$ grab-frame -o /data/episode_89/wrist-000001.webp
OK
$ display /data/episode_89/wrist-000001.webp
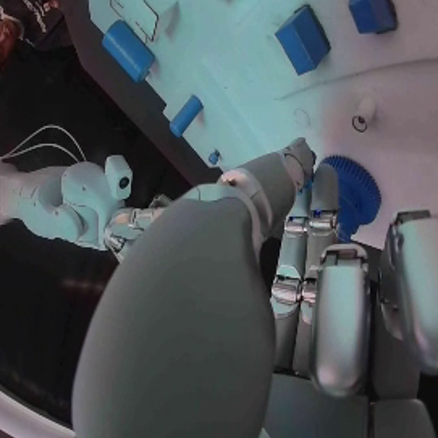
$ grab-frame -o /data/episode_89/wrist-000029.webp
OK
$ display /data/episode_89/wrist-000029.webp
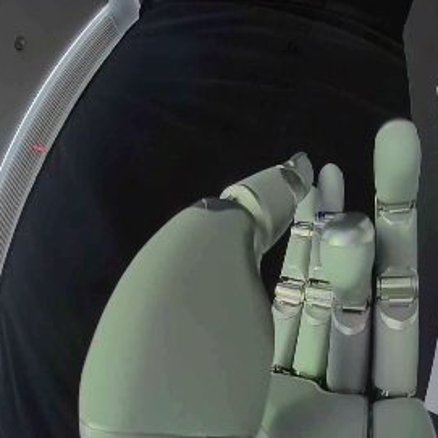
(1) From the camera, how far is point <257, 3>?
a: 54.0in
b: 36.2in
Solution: b
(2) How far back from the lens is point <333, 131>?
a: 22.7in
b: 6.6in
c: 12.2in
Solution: a
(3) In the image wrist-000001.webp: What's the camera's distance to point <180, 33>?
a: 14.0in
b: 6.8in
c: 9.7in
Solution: b
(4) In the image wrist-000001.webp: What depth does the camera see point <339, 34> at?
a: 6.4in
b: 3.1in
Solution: b
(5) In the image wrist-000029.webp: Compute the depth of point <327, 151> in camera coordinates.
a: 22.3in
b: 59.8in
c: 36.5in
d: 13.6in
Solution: a
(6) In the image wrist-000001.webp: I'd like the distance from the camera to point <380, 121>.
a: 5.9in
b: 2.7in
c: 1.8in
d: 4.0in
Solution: d
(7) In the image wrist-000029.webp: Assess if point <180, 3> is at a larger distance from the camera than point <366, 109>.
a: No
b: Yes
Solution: b
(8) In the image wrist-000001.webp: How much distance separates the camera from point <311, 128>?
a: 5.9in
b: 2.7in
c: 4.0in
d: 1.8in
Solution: a
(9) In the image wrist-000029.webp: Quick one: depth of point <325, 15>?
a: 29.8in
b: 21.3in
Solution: a
